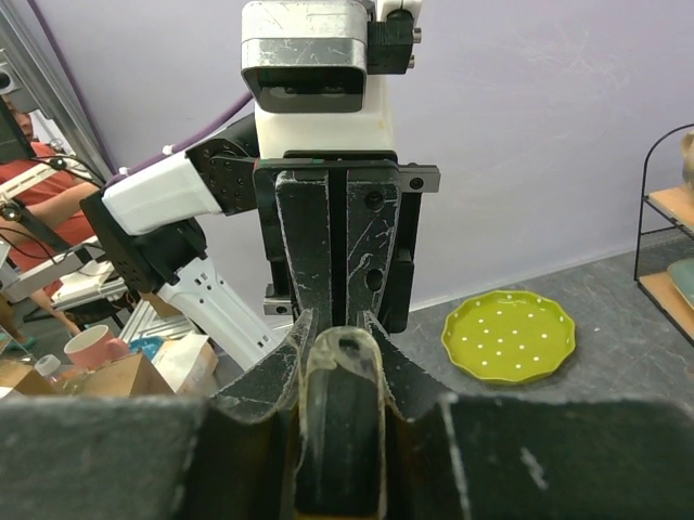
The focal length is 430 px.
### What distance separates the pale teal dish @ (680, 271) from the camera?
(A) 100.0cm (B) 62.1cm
(B)

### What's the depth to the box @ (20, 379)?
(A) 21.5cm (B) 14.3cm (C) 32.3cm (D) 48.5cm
(D)

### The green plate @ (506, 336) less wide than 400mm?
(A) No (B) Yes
(B)

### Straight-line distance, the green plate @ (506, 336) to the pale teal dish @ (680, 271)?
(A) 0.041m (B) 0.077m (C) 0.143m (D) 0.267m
(D)

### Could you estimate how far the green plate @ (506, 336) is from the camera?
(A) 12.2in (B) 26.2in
(B)

